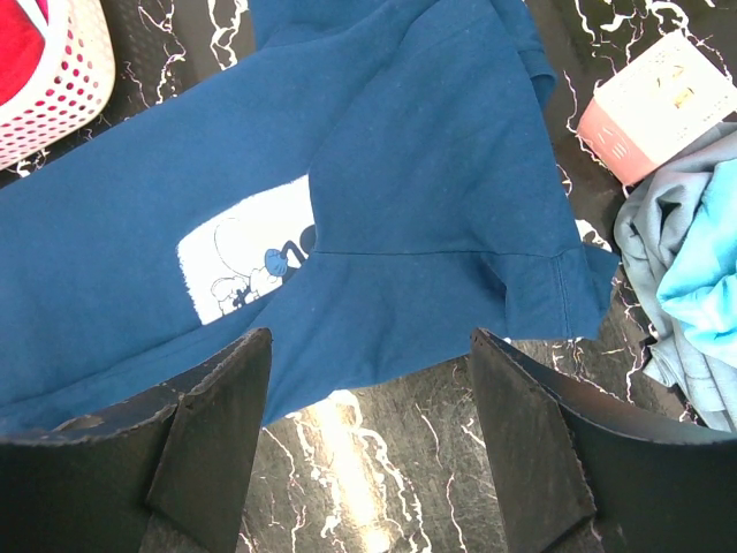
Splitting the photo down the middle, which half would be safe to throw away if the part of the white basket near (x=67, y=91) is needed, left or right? Right
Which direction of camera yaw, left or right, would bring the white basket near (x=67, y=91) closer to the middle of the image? Left
